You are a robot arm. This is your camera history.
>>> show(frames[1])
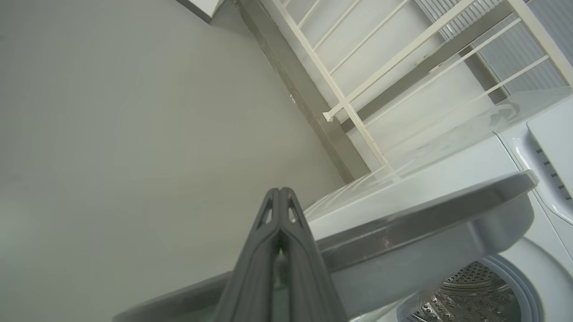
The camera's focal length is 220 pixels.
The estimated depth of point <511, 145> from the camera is 266 mm.
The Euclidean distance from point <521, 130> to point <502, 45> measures 495 mm.
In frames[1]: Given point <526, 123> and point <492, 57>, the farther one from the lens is point <492, 57>.
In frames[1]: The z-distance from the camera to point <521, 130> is 258 mm.
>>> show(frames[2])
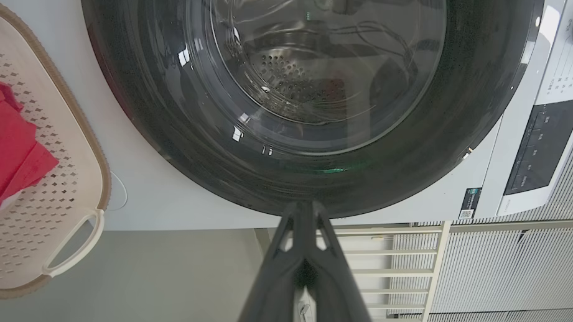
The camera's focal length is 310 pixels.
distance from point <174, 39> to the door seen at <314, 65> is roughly 168 mm
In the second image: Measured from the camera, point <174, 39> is 356 mm away.
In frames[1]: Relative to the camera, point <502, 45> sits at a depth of 556 mm.
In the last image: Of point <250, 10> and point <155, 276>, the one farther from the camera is point <155, 276>.
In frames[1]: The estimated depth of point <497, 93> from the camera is 591 mm.
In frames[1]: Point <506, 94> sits 581 mm from the camera.
